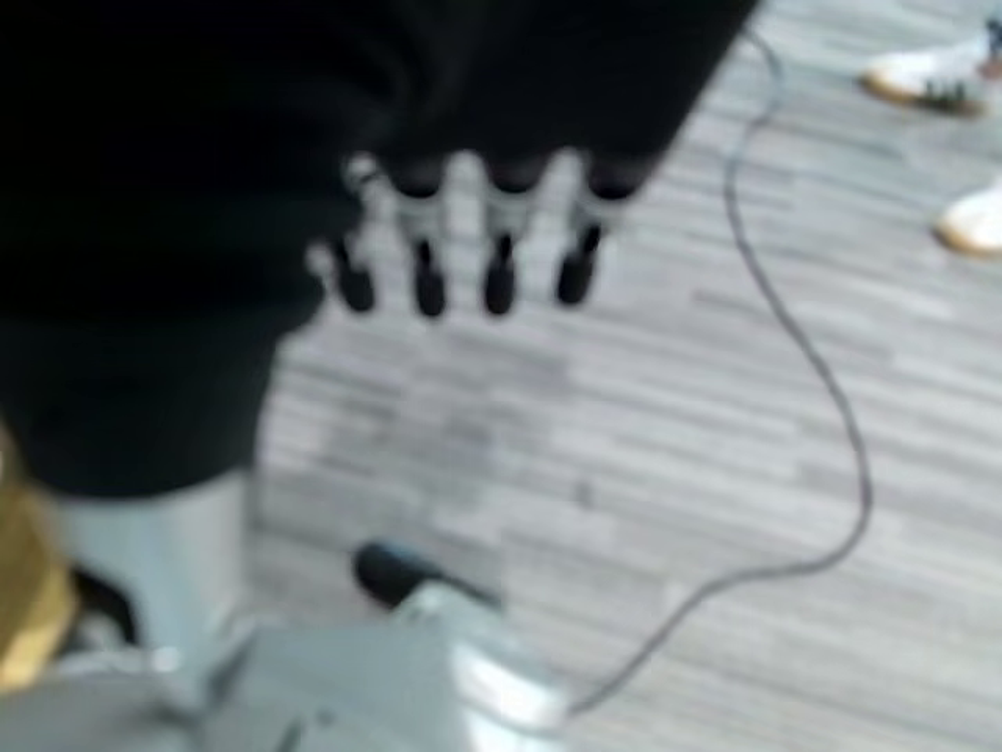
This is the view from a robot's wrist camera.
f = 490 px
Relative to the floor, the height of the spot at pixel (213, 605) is 16.7 inches.
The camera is 25.1 inches above the floor.
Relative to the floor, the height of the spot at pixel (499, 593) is 0.0 inches.
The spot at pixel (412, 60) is 23.1 inches above the floor.
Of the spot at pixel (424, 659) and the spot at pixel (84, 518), the spot at pixel (424, 659) is lower.
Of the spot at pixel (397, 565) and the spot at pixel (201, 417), the spot at pixel (397, 565) is lower.
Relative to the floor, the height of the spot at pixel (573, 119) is 22.5 inches.
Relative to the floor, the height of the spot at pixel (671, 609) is 0.0 inches.
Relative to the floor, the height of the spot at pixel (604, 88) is 22.7 inches.
